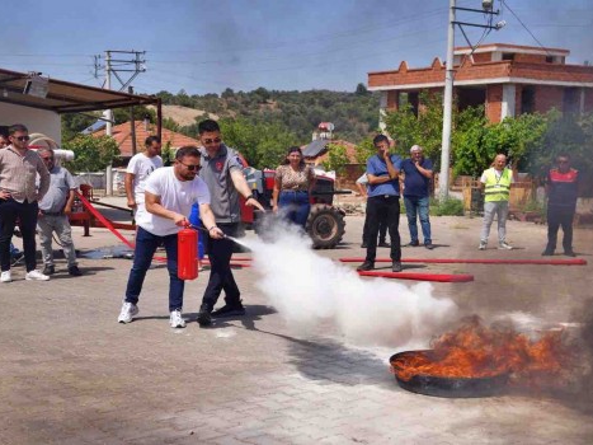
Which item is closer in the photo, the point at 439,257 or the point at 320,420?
the point at 320,420

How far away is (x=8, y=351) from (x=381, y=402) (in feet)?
10.8

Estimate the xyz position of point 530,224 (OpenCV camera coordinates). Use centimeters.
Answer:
(591, 5, 1962)

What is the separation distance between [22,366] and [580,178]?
917 centimetres

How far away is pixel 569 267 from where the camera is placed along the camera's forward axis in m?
11.7

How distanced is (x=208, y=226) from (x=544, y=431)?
12.1ft

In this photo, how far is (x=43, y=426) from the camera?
4787 millimetres

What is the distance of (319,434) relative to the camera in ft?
15.5

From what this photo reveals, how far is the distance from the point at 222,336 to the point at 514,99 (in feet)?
52.3

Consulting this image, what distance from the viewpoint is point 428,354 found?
5.94m

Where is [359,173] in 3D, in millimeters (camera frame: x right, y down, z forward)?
(3498, -2695, 42658)

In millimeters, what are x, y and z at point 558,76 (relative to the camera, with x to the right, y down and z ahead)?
(2545, -1415, 7547)

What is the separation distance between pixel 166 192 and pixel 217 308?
1.67m

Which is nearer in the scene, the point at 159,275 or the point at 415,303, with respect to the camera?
the point at 415,303

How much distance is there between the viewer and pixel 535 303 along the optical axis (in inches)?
354

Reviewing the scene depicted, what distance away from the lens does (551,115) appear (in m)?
10.9

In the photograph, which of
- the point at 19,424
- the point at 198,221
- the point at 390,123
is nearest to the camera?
the point at 19,424

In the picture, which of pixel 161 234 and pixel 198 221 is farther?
pixel 198 221

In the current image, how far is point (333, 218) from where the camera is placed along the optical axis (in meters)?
14.5

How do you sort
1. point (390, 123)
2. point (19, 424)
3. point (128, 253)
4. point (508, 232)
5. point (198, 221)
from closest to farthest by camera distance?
1. point (19, 424)
2. point (198, 221)
3. point (128, 253)
4. point (508, 232)
5. point (390, 123)

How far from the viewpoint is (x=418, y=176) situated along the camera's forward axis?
1444 centimetres

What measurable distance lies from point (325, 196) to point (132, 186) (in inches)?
253

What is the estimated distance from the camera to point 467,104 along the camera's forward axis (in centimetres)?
3899
